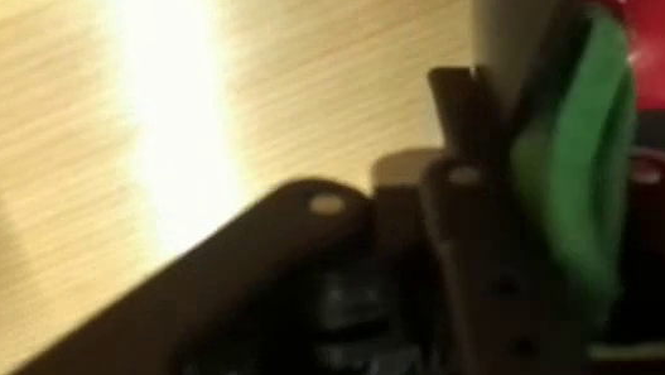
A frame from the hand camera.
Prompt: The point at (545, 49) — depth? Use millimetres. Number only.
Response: 118

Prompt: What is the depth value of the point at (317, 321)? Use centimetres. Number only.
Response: 11.7

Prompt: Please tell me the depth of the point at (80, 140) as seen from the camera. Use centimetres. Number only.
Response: 21.2

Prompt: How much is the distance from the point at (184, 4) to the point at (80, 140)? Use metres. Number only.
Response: 0.044

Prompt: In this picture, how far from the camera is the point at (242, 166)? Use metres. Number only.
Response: 0.232

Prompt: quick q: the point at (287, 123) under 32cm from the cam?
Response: yes

